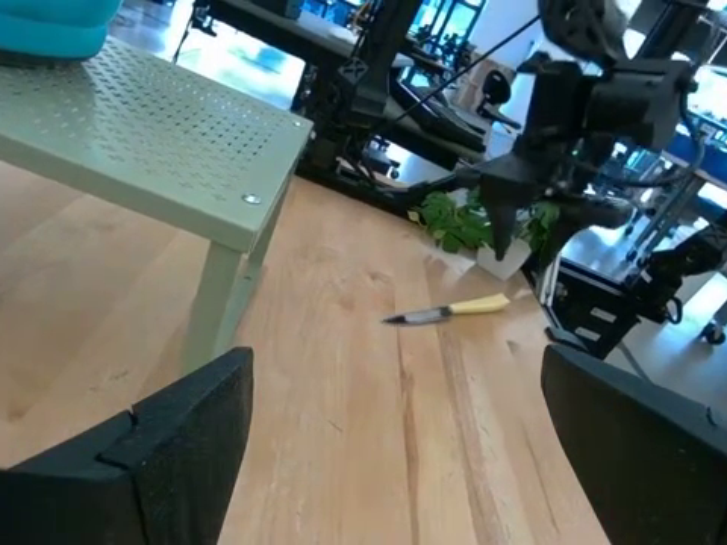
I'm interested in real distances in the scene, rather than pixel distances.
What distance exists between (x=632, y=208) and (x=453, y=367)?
23.1cm

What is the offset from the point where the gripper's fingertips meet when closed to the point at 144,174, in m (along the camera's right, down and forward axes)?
(-0.103, -0.063, 0.103)

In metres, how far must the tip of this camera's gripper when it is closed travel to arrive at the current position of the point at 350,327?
0.35

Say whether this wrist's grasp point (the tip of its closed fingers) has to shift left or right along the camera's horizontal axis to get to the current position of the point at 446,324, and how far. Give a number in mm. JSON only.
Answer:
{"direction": "right", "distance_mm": 83}

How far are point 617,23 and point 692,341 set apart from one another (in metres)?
3.74

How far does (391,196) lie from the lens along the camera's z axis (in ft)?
2.48

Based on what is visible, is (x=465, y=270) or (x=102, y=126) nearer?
(x=102, y=126)

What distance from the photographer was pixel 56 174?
0.657ft

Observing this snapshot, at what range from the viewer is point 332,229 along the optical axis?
630 millimetres

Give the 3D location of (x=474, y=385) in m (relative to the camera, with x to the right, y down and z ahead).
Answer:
(0.105, 0.106, 0.463)

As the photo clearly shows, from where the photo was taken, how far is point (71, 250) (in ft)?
1.28

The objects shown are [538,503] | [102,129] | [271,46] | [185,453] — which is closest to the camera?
[185,453]

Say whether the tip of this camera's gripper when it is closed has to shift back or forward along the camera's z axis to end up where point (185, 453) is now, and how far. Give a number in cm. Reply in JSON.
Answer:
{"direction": "back", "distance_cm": 3.8}

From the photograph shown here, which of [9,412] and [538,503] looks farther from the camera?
[538,503]

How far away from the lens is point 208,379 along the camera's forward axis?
87 mm

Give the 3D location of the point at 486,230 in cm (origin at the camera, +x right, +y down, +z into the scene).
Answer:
(17.0, -5.7, 68.0)

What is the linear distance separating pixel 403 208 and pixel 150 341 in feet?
1.61

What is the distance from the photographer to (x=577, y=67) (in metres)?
0.46

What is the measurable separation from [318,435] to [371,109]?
1.650ft

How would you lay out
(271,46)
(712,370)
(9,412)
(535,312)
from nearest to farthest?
(9,412) → (535,312) → (271,46) → (712,370)

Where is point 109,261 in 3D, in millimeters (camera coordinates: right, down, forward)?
(-210, -9, 399)

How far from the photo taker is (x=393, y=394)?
1.326 feet

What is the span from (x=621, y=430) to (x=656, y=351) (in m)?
3.49

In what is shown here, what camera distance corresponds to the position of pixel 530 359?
21.74 inches

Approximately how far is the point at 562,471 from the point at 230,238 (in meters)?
0.35

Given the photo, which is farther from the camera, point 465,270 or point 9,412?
point 465,270

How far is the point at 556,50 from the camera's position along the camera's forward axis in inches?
18.98
